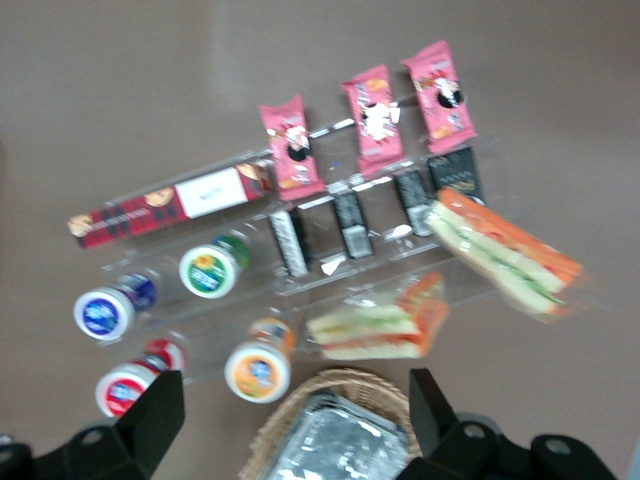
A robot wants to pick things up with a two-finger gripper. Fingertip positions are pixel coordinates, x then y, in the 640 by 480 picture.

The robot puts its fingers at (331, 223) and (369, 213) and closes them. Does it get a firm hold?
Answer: Yes

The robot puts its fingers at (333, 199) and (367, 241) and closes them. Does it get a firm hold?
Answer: No

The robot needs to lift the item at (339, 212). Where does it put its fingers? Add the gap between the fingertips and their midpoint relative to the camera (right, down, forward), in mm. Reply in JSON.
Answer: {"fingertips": [[329, 229], [373, 215]], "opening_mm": 52, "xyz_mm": [31, -21, 442]}

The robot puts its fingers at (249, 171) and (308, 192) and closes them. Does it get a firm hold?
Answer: No

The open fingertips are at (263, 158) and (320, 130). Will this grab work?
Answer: No

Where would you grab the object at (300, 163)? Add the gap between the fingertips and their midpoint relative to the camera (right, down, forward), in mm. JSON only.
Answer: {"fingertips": [[262, 133], [321, 155]], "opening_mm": 84, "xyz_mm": [-42, -126, 506]}

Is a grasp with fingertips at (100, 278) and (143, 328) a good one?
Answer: Yes

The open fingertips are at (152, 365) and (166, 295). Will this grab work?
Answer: No

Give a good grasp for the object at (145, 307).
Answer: [[97, 278], [136, 336]]

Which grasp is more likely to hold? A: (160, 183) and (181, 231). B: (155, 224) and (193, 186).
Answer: A

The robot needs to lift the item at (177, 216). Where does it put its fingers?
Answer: [[166, 181], [183, 229]]

